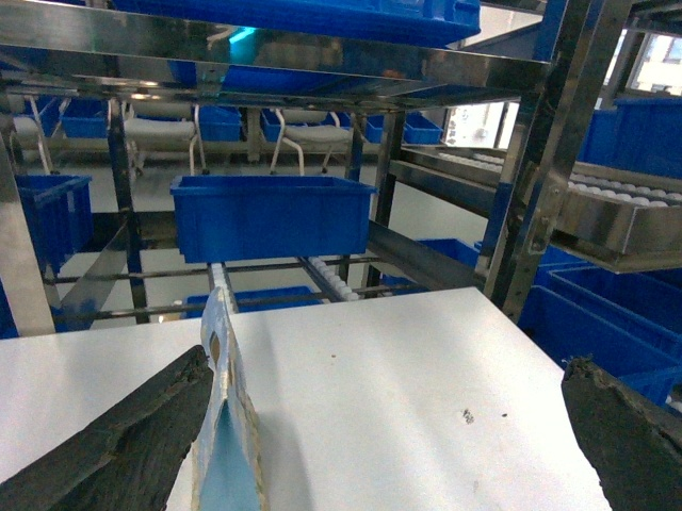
Q: Estimate the distance between the camera and point (336, 489). (Unit: centimetres)
A: 36.9cm
Q: Estimate the distance between the camera and point (126, 253). (Unit: centimetres)
A: 112.1cm
Q: Estimate the distance between the camera and point (66, 385). (Unit: centimetres)
A: 44.3cm
Q: Estimate the distance between the camera and point (59, 417). (Unit: centimetres)
A: 41.0cm
Q: Estimate the distance between the camera and point (106, 472). (Unit: centimetres)
A: 6.5cm
